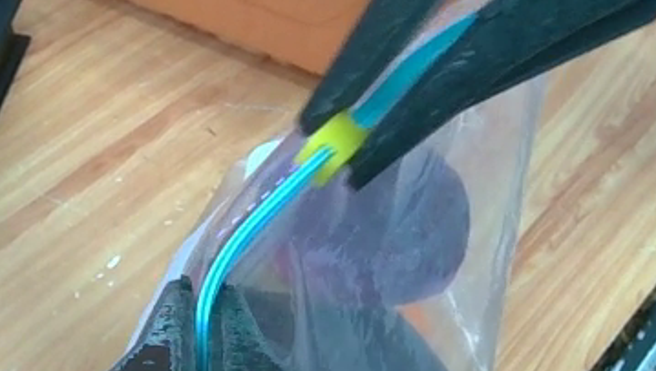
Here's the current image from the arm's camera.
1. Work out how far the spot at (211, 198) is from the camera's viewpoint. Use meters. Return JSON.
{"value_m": 0.439}
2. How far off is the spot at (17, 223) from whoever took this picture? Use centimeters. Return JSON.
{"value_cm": 40.7}
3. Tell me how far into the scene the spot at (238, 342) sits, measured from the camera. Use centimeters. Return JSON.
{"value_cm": 11.2}
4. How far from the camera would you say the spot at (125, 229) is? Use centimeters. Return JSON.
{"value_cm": 41.7}
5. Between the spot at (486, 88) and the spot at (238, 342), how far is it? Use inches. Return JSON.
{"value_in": 2.5}
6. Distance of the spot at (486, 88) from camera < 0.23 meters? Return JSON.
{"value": true}
